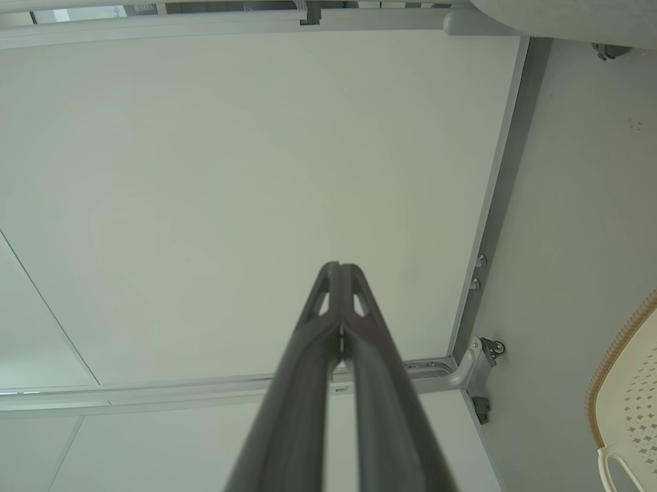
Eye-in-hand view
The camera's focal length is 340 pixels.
(1) camera distance: the surface at (210, 430) less than the surface at (562, 246)? Answer in JSON.
Solution: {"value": false}
(2) camera distance: the surface at (110, 467) less than the surface at (282, 46)? Answer in JSON.
Solution: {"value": false}
(3) camera distance: the surface at (556, 63) less than the surface at (527, 402)? Answer in JSON.
Solution: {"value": true}
(4) Now find how far the surface at (431, 372) is from the surface at (110, 467). Give it in cm. Answer in JSON.
Solution: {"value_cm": 92.4}
(5) What's the distance to the surface at (431, 372) from the camera position in cm? Answer in JSON.
Solution: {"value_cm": 106.3}
(6) Estimate how far the surface at (210, 430) lies from the surface at (562, 246) in the physical scene. Give it in cm. Answer in JSON.
Solution: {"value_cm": 96.8}
